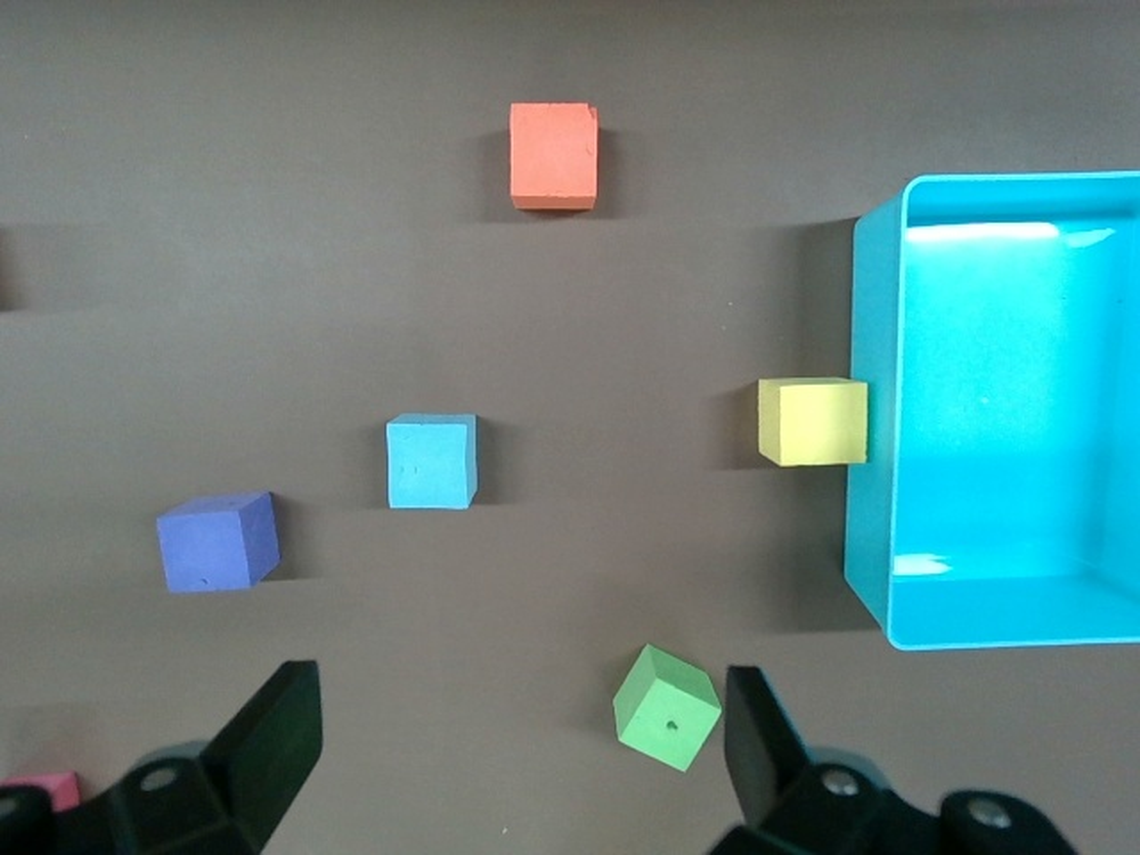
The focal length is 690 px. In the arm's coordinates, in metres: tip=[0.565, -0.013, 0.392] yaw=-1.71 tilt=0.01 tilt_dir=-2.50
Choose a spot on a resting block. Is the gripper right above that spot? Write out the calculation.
Resting block: at (216, 538)
Spot straight below the gripper: (554, 445)
Error right in the picture ≈ -0.249 m
Error up in the picture ≈ -0.057 m
Picture right, in the arm's axes = (cos(yaw), sin(yaw)) = (cos(-1.71), sin(-1.71)) = (-0.139, -0.990)
Picture up, in the arm's axes = (-sin(yaw), cos(yaw)) = (0.990, -0.139)
Move = error right · picture right + error up · picture up = -0.249 · (-0.139, -0.990) + (-0.057) · (0.990, -0.139) = (-0.022, 0.254) m
Goal = tip + move = (0.565, -0.013) + (-0.022, 0.254) = (0.543, 0.241) m
Distance to move = √((-0.022)² + 0.254²) = 0.255 m
Lined up (within 0.02 m)? 0.255 ≥ 0.02, so no
